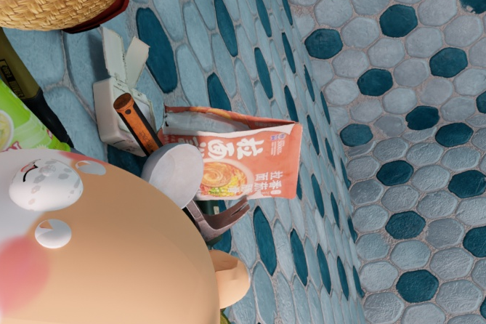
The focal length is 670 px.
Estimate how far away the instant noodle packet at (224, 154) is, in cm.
106.4
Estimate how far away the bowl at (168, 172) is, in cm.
94.4
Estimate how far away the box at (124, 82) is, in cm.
102.1
